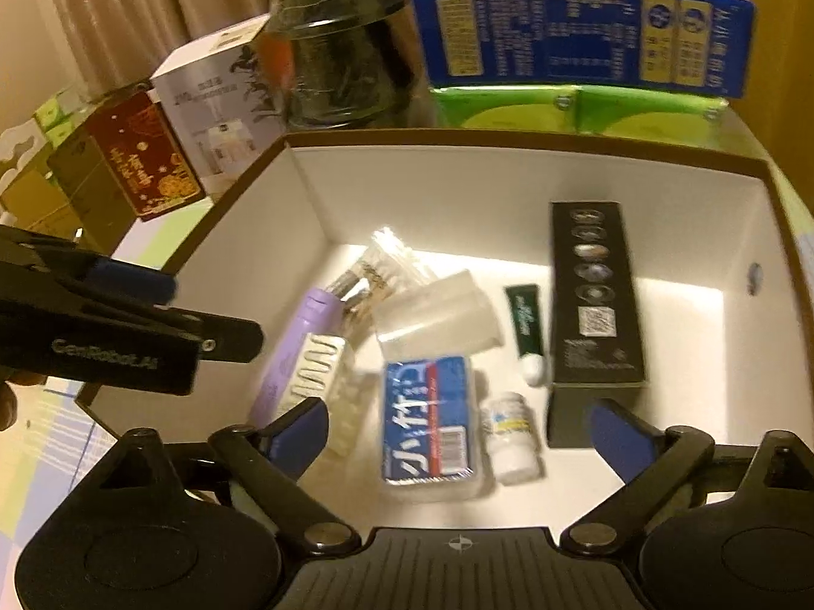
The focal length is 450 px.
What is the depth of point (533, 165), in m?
0.272
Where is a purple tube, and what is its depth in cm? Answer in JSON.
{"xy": [321, 309], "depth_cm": 28.5}
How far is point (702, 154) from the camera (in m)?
0.228
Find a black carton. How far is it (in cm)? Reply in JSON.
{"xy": [597, 342], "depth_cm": 20.1}
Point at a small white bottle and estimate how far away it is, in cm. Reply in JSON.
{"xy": [509, 441], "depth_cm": 23.2}
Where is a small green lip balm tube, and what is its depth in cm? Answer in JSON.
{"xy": [522, 298], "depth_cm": 31.6}
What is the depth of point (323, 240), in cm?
38.7
